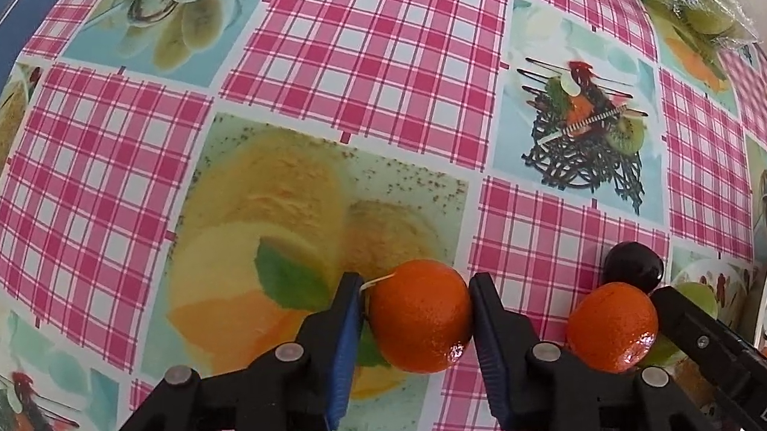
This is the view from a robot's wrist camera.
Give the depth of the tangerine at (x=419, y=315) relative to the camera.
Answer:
approx. 4.0in
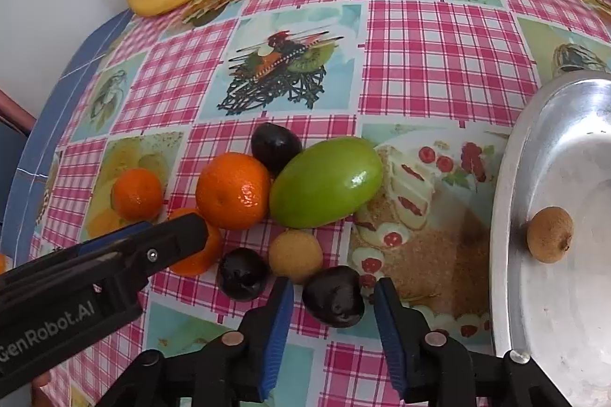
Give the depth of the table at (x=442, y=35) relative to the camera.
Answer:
approx. 6.6in
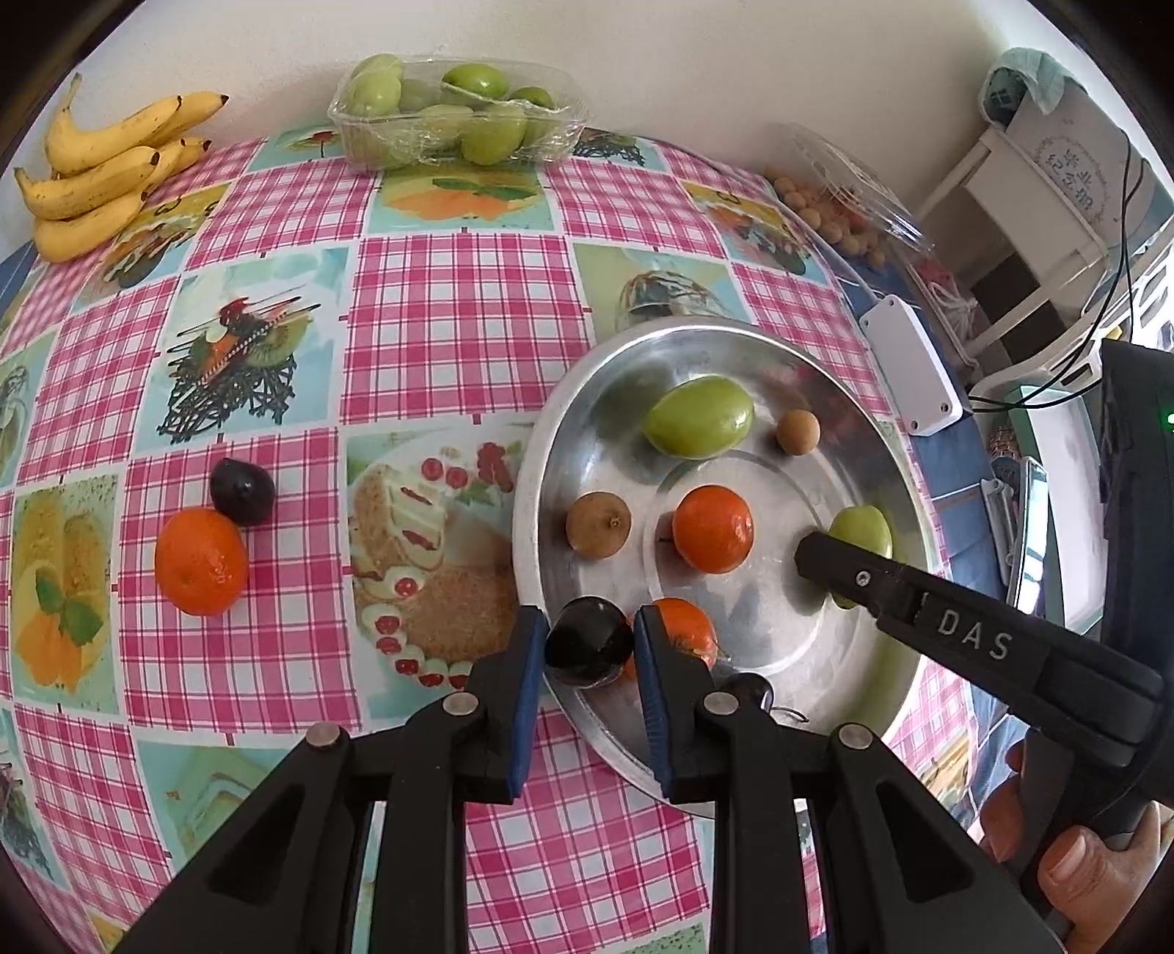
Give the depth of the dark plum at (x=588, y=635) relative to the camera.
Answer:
approx. 4.6in
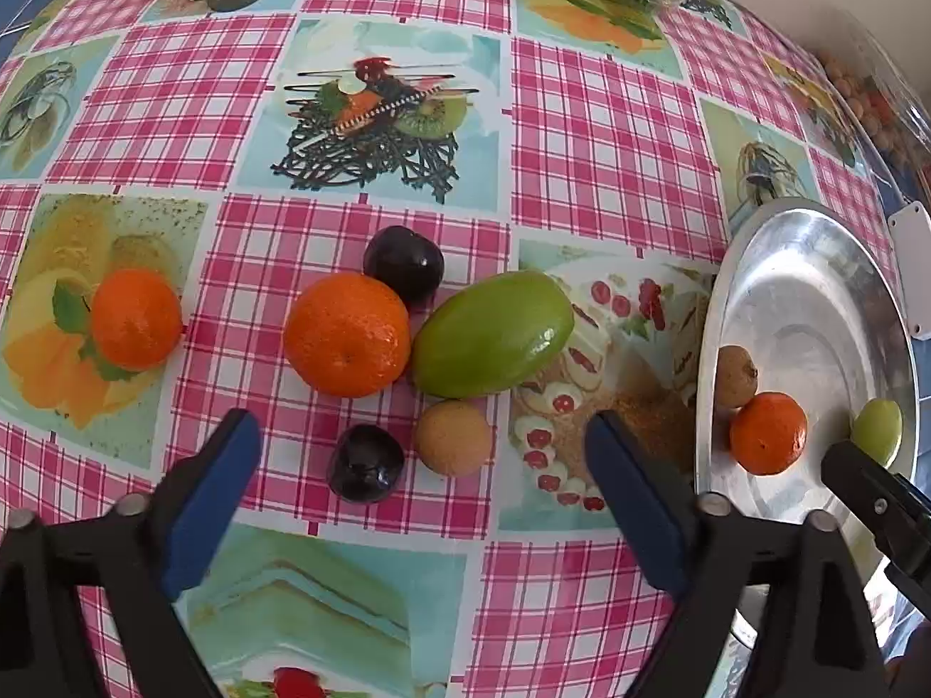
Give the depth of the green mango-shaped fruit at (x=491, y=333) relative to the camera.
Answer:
approx. 5.2in
